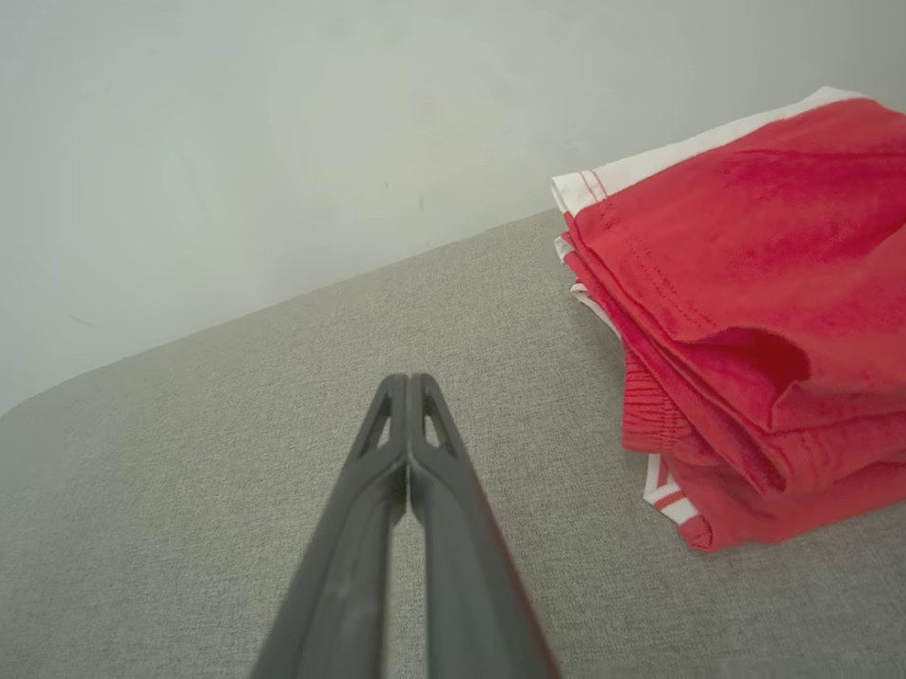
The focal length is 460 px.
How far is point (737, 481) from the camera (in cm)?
16.4
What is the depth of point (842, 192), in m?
0.17
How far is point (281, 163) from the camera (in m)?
0.55
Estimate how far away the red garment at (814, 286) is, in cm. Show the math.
Actual size ≈ 14.9 cm
Edges: (769, 124), (877, 507)
Apparent size = sqrt((877 - 769)^2 + (507 - 124)^2) = 398 px
Distance = focal length * actual size / apparent size = 460 * 14.9 / 398 = 17.2 cm
